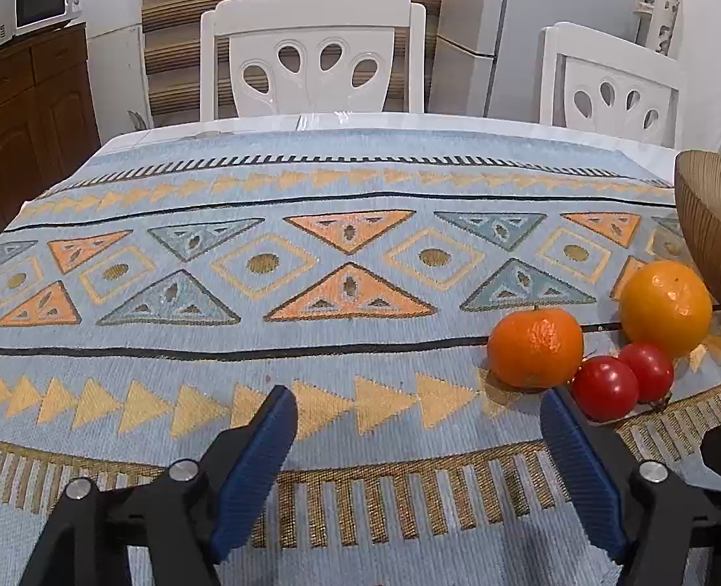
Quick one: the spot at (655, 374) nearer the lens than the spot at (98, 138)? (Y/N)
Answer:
Y
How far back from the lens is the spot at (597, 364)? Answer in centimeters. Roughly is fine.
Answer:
15 cm
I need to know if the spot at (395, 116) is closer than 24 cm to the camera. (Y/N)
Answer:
N
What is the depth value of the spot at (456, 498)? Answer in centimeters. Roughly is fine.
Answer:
13 cm
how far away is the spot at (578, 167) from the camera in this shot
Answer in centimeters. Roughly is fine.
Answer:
37 cm
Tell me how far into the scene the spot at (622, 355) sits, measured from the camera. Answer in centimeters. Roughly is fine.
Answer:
16 cm
